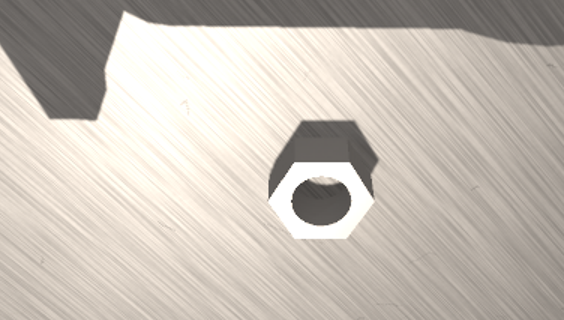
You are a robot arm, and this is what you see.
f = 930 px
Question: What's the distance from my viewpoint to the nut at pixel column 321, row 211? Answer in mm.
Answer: 169mm.

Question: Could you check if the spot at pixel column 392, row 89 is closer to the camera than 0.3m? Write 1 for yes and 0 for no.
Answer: 1

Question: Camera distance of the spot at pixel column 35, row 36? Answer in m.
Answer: 0.16m.

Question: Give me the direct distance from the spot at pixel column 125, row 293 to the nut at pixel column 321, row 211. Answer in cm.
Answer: 4cm.

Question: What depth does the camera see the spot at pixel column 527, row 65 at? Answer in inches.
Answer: 6in.

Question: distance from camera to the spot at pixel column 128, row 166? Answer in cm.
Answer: 17cm.

